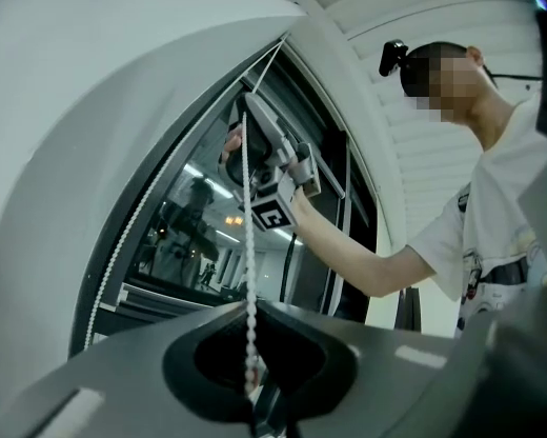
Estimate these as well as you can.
The distance between the lens and the point at (364, 191) is 163 cm.
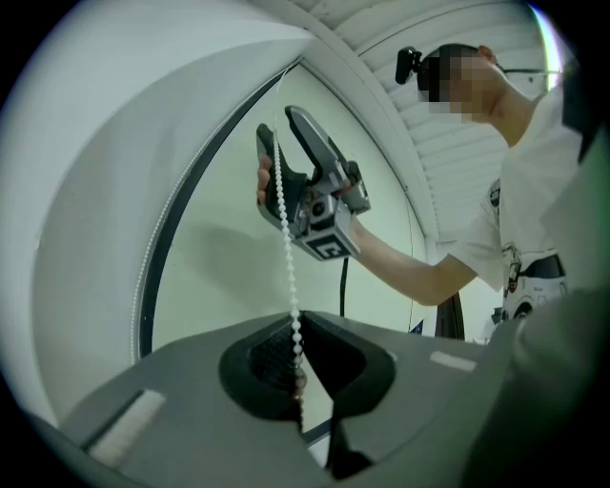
The distance between the lens and the point at (233, 217) is 27 cm.
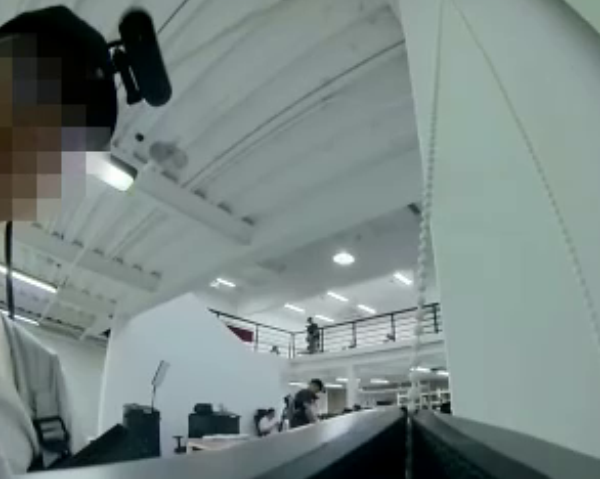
The distance between the lens and the point at (377, 60) is 136 cm.
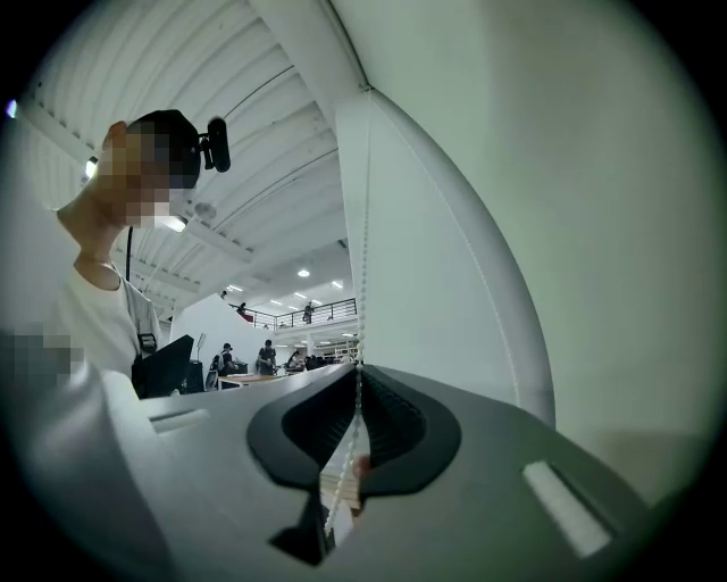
The distance between the lens and the point at (249, 229) is 182 cm.
